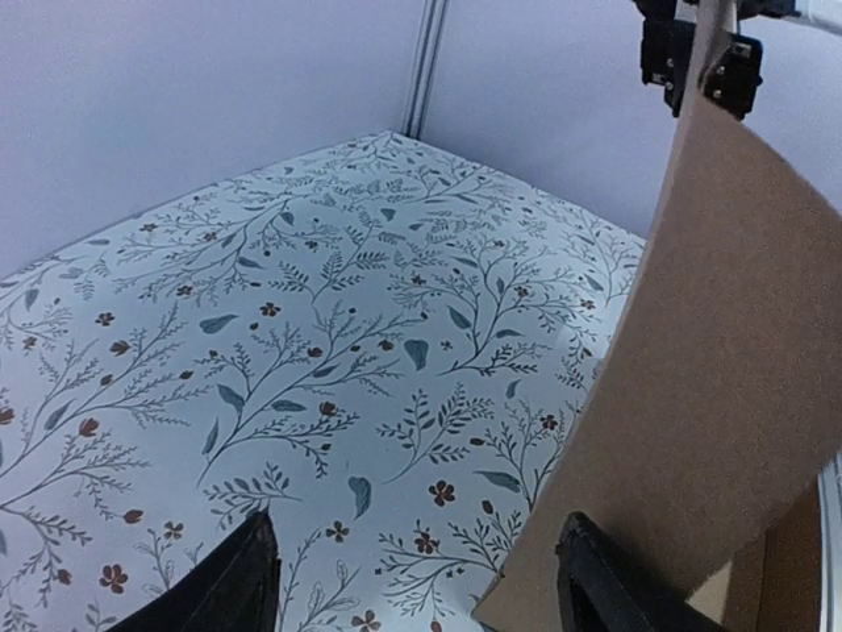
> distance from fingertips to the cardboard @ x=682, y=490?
5.8 centimeters.
